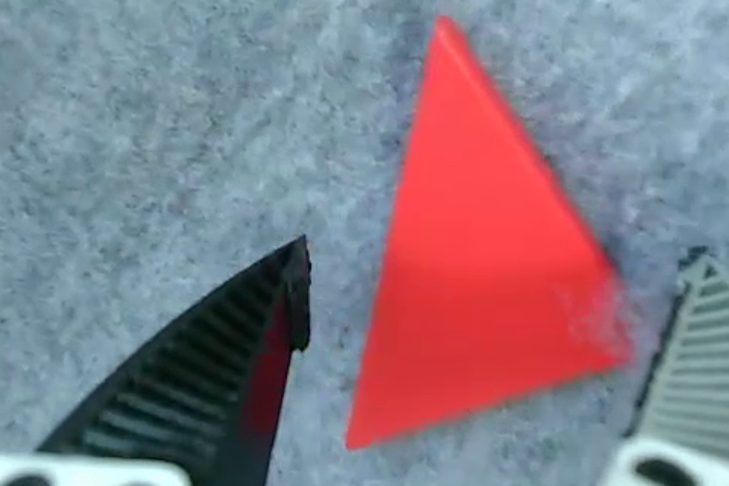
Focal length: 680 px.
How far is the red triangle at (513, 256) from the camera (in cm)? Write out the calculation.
Actual size ≈ 3.9 cm
Opposite edges: (391, 231), (615, 278)
Apparent size = sqrt((615 - 391)^2 + (278 - 231)^2) = 229 px
Distance from the camera = focal length * actual size / apparent size = 680 * 3.9 / 229 = 11.6 cm
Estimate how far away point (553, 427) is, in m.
0.136
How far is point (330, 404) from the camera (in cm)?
15.2
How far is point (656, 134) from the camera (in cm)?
11.0
